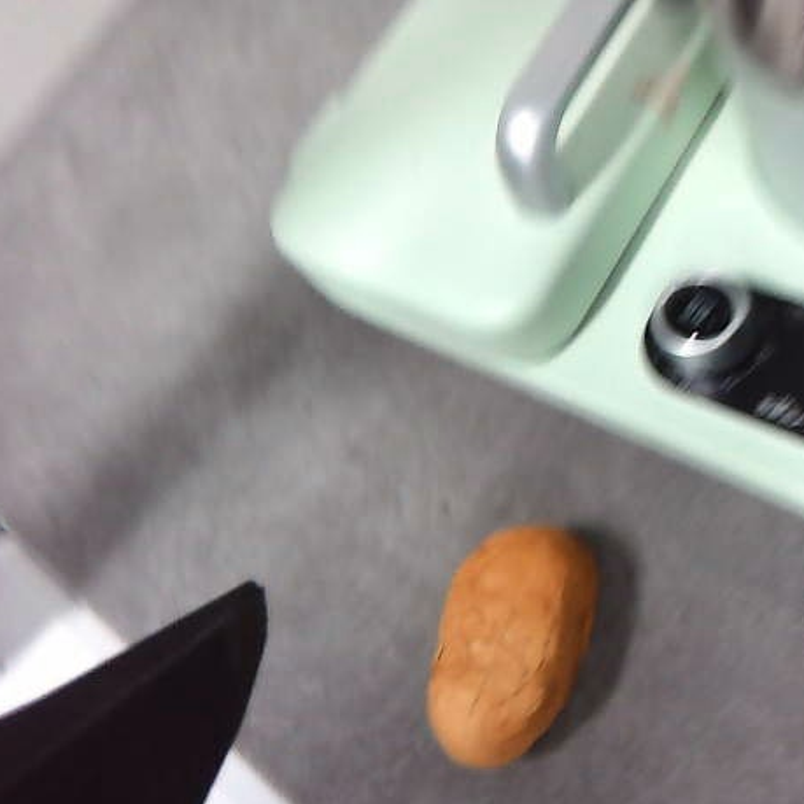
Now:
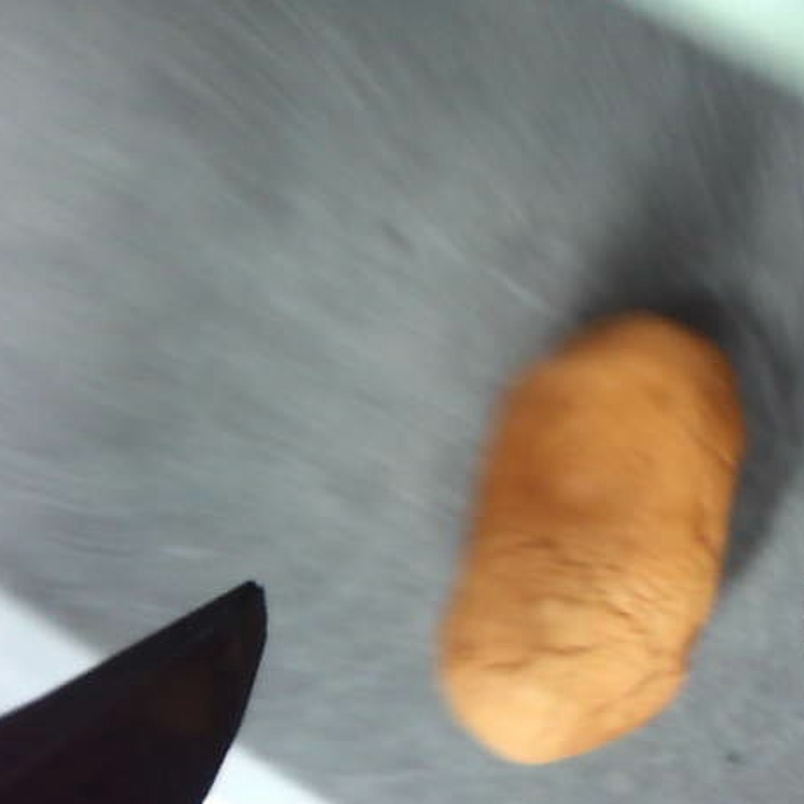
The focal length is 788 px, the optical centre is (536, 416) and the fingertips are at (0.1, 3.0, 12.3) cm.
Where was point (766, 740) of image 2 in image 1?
[629, 803]
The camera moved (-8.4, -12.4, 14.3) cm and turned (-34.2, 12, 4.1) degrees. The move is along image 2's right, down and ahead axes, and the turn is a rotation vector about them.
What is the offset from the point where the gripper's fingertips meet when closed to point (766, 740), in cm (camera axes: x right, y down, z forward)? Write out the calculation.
Match in image 1: (629, 803)
Lens distortion: small
Without the rotation = (629, 803) rotated by (34.2, -12, -4.1) degrees = (466, 302)
Disparity in y = 302 − 740 = -438 px
Pixels from centre = 302 − 416 = -114 px
Depth = (focal length × move down − pixels from centre × move ahead) ÷ disparity = (788 × (-12.4) − (-114) × 14.3) ÷ (-438) = (-9771.2 − (-1630.2)) ÷ (-438) = -8141 ÷ (-438) = 18.6 cm
Right of the camera = (x − centre x) × depth ÷ focal length = (766 − 536) × 18.6 ÷ 788 = 5.4 cm
Down from the camera = (y − centre y) × depth ÷ focal length = (740 − 416) × 18.6 ÷ 788 = 7.6 cm
From the fingertips = (right, down, depth) − fingertips = (5.4, 7.6, 18.6) − (0.1, 3.0, 12.3) = (5.3, 4.6, 6.3) cm
Would closing now pinch that exact spot? no
